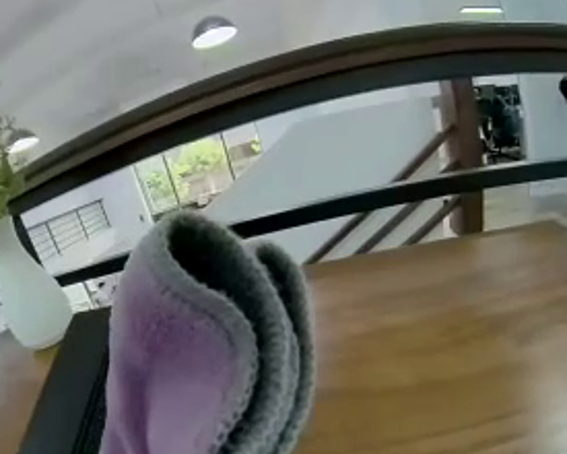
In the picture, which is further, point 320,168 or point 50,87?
point 50,87

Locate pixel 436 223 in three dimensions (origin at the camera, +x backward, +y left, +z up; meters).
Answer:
(-2.099, -0.983, 0.049)

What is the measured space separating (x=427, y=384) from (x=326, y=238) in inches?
75.75

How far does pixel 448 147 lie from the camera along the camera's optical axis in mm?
2036

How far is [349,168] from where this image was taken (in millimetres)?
2088

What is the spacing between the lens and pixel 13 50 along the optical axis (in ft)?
12.27

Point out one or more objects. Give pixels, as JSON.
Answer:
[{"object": "cloth", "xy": [198, 409]}, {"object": "telephone", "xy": [62, 397]}]

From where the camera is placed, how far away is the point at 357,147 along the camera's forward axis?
211.6 centimetres

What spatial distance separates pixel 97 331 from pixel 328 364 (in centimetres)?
19.3

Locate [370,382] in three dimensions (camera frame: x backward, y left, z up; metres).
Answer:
(-0.232, -0.073, -0.116)

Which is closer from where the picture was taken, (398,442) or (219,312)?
(219,312)

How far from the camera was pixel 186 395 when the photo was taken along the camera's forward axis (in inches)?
2.80

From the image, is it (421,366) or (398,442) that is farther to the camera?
(421,366)

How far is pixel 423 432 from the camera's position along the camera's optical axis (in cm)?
17.9

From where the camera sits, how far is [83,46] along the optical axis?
4492mm

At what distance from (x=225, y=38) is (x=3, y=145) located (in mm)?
4570

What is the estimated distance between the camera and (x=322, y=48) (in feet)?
1.64

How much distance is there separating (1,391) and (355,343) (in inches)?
17.25
